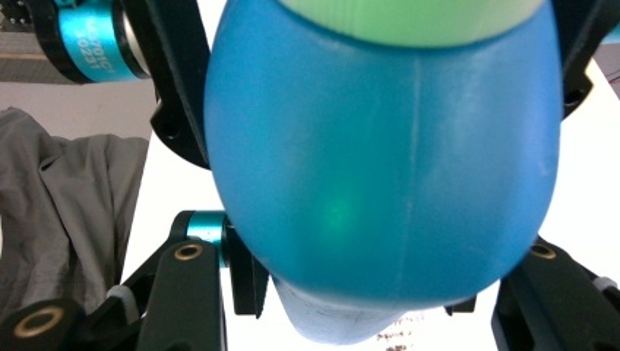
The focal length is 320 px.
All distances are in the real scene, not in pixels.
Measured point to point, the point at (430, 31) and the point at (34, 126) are 42.3 cm apart.
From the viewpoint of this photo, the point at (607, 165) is 35.9 cm away.
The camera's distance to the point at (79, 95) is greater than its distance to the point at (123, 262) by 86.0 cm.
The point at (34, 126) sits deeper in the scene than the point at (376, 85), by 29.1 cm.
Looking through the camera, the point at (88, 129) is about 113.1 cm away.
